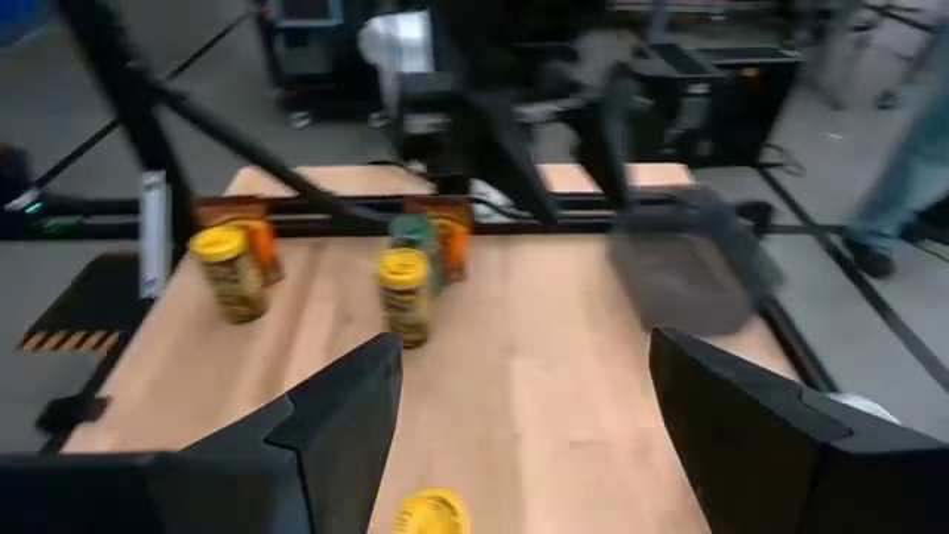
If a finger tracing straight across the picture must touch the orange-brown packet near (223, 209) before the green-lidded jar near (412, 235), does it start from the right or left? left
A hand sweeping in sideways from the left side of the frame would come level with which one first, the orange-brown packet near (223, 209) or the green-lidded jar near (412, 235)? the orange-brown packet
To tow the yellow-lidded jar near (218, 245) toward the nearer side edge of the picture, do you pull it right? no
